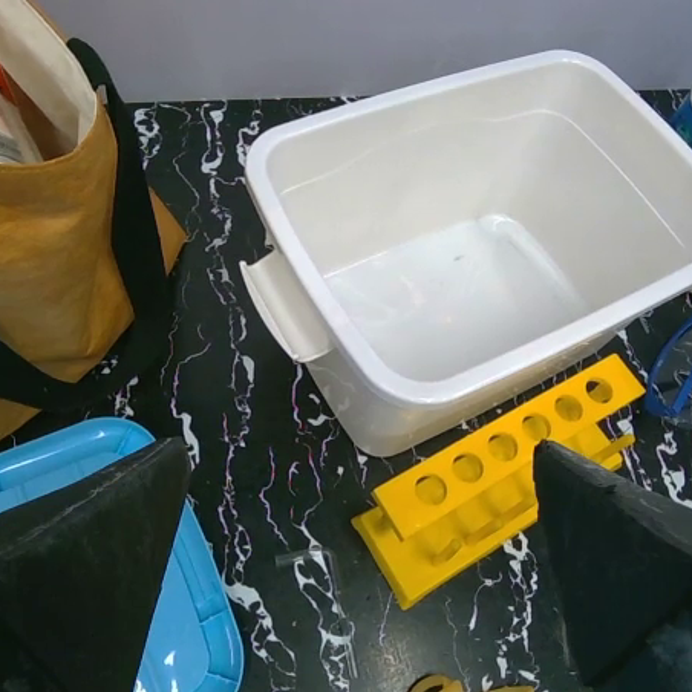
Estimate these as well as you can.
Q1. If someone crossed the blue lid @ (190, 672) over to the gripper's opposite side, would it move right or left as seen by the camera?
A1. Right

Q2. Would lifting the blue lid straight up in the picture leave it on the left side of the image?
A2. Yes

